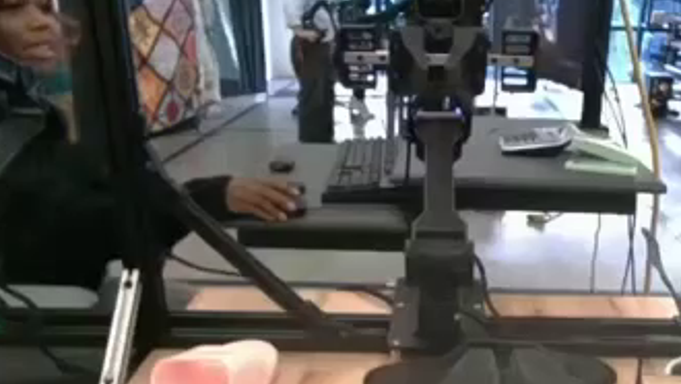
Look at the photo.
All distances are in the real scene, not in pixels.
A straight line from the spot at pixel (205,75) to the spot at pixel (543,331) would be 213.5 inches long.
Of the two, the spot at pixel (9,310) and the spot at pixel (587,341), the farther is the spot at pixel (9,310).
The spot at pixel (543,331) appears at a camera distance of 33.0 inches.
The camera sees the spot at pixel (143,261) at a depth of 33.2 inches.
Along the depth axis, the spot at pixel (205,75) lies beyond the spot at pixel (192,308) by 197.5 inches.
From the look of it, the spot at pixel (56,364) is 34.2 inches from the camera.
